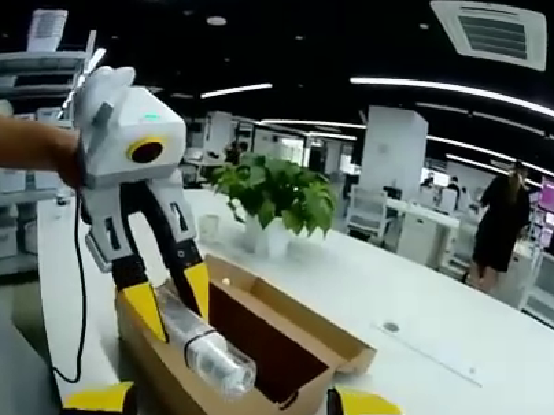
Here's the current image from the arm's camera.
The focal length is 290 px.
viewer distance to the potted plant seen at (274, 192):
795 mm
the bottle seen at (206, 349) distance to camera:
161 mm
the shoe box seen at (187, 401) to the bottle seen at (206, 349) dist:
112 mm
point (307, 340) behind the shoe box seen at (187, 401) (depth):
238 mm
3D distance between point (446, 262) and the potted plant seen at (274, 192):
2908 mm
